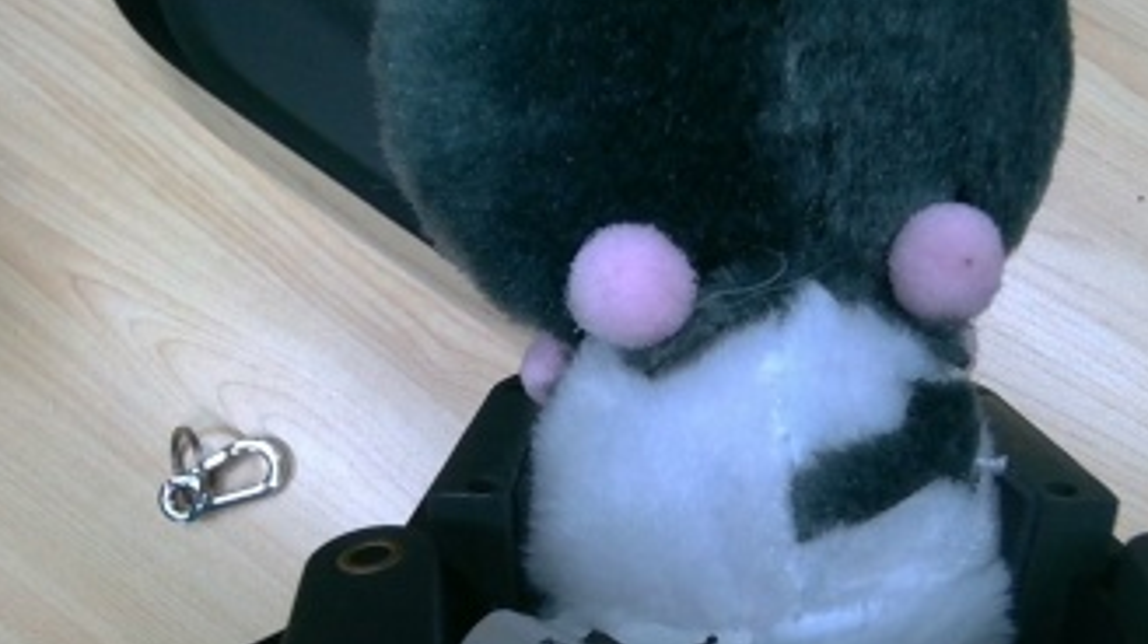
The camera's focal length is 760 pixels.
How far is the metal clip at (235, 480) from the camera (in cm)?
28.3
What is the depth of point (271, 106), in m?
0.291
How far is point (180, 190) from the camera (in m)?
0.294
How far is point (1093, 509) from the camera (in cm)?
7.7
